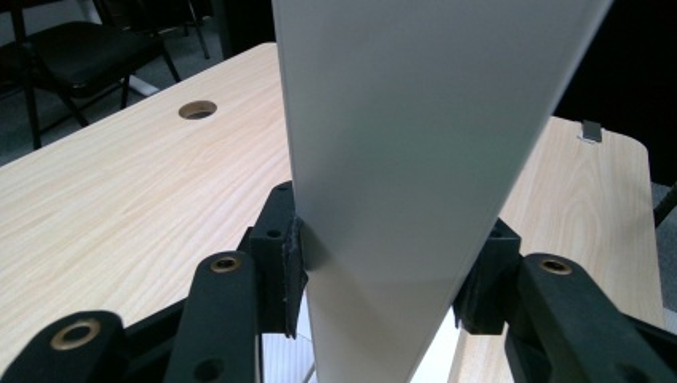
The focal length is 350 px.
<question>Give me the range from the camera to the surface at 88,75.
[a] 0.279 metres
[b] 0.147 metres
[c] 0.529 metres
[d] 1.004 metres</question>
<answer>d</answer>
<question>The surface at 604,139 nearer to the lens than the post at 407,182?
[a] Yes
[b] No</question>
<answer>b</answer>
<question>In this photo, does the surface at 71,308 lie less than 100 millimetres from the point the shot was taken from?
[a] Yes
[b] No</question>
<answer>b</answer>
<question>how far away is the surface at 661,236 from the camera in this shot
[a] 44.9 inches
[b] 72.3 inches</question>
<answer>a</answer>
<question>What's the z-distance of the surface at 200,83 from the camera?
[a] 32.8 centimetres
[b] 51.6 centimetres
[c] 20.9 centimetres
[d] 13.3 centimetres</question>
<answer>b</answer>
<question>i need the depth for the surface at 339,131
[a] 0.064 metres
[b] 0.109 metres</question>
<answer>a</answer>
